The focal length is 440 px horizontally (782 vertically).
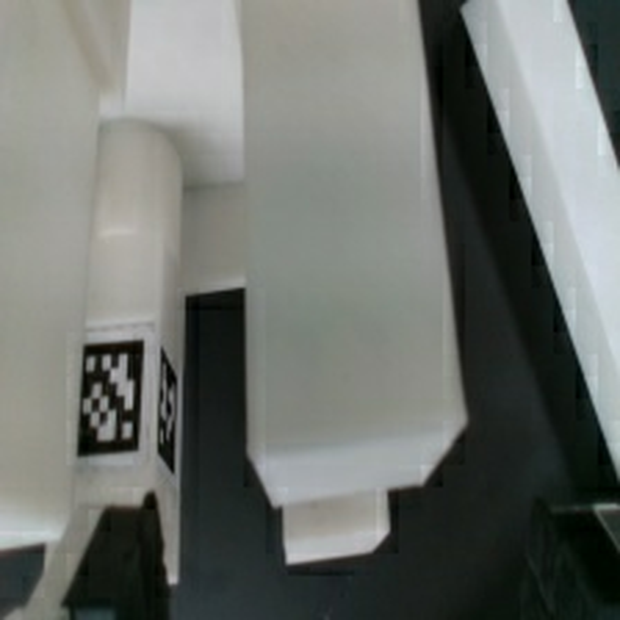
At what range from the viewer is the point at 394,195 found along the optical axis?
0.068m

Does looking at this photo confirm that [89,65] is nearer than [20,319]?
No

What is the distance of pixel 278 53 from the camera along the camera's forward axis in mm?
73

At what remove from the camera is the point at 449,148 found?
0.613ft

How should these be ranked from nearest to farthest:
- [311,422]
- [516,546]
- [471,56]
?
[311,422]
[471,56]
[516,546]

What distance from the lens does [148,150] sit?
6.17 inches

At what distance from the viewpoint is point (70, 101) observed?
98 millimetres

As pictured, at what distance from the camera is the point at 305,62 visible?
72 millimetres

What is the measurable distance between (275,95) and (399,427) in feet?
0.118

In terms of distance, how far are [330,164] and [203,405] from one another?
5.58 inches

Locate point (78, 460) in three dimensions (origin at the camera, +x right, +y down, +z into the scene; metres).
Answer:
(-0.073, 0.027, 0.135)

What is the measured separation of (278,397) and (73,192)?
0.064 m

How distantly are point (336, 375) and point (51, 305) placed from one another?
62 millimetres

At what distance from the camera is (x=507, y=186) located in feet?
0.621

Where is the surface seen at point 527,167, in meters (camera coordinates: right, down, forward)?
(0.086, -0.031, 0.177)

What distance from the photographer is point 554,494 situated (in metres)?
0.203

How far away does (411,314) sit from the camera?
64mm

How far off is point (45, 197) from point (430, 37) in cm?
14.7

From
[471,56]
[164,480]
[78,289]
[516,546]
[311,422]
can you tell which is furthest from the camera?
[516,546]

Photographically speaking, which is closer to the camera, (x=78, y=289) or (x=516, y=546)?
(x=78, y=289)

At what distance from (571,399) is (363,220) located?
0.174 meters

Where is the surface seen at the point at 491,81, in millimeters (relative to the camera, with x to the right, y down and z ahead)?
(72, -51, 178)

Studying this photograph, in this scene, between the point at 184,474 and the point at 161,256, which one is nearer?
the point at 161,256
